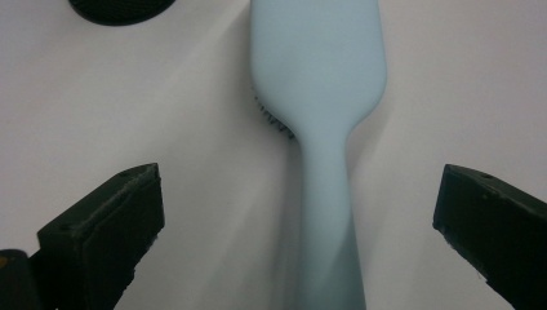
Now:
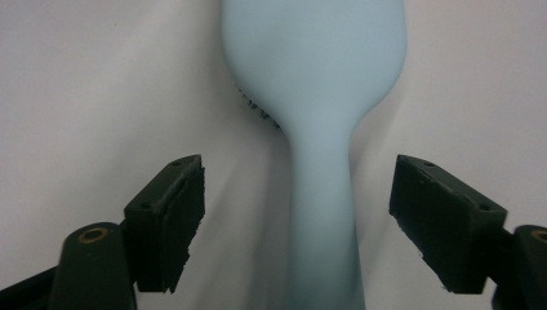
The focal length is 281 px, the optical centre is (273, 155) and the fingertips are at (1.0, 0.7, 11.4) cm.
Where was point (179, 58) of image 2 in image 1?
[214, 84]
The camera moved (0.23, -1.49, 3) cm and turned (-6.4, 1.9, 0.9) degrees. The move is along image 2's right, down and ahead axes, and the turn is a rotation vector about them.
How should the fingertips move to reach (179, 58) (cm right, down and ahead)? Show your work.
Match in image 1: (214, 84)
Lens distortion: small
With the camera's turn undone = (214, 84) rotated by (6.4, -1.9, -0.9) degrees = (200, 50)
Parallax in x = 200 - 179 = 21 px
Pixels from centre = 200 - 273 = -73 px
Depth = (focal length * move right - pixels from centre * move ahead) / parallax = (281 * 0.23 - (-73) * 3) / 21 = (64.63 - (-219)) / 21 = 283.63 / 21 = 13.5 cm
Right of the camera = (x - centre x) * depth / focal length = (179 - 273) * 13.5 / 281 = -4.5 cm
Down from the camera = (y - centre y) * depth / focal length = (58 - 155) * 13.5 / 281 = -4.7 cm
From the fingertips = (right, down, depth) - fingertips = (-4.5, -4.7, 13.5) - (1.0, 0.7, 11.4) = (-5.5, -5.4, 2.1) cm
Between the fingers? no
